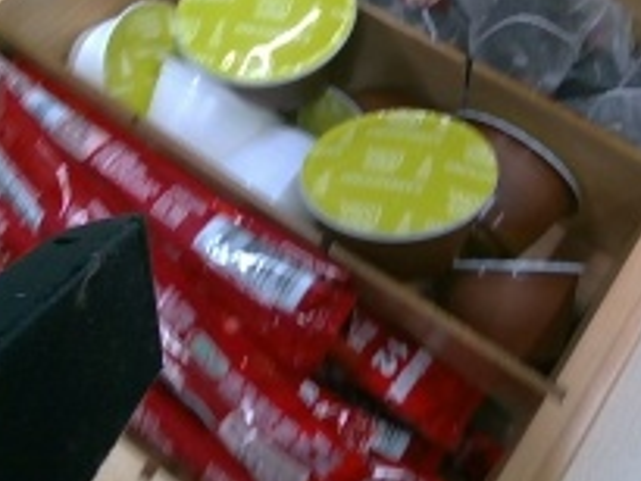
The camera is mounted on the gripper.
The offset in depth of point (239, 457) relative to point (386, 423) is -3 centimeters.
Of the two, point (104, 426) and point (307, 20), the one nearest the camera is point (104, 426).
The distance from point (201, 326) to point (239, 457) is 3 centimeters.
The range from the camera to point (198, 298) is 18 centimeters.
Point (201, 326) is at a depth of 18 centimeters.
